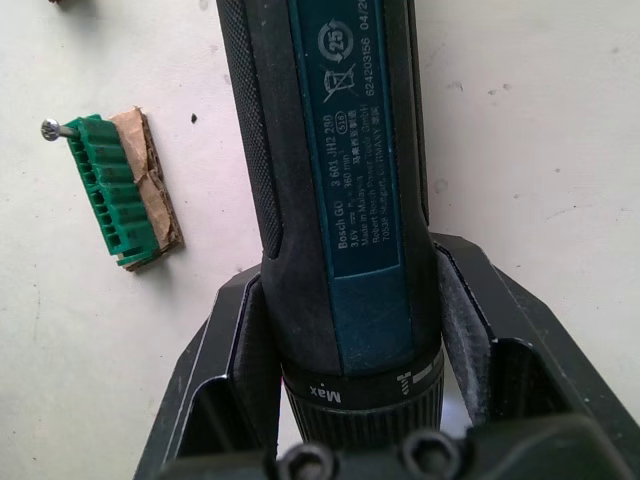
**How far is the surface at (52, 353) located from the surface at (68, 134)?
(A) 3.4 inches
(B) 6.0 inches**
A

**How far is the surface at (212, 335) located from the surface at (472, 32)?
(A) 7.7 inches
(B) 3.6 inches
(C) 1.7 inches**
B

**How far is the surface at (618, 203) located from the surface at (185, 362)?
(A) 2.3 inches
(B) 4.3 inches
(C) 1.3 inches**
B

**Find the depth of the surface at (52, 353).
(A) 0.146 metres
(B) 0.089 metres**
A

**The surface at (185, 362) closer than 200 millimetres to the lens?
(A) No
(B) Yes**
B

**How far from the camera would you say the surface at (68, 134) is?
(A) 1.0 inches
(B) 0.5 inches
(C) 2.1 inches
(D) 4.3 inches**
D

